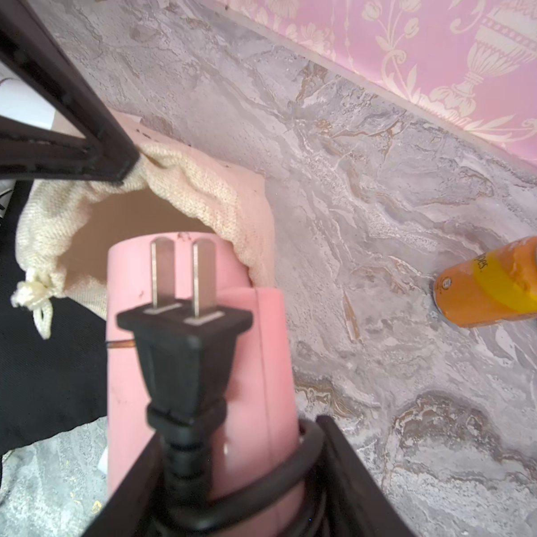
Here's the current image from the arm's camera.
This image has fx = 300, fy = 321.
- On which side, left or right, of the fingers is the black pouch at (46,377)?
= left
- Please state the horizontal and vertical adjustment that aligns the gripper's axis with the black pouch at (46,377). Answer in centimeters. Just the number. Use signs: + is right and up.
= [-16.2, -10.0]
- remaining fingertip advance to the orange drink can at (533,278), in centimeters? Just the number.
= 15.3
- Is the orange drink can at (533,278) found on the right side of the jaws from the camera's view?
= yes
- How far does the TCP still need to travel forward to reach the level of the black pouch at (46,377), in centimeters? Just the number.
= 11.8
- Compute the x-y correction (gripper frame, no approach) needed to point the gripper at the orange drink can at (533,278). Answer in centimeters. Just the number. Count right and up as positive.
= [23.4, -3.1]
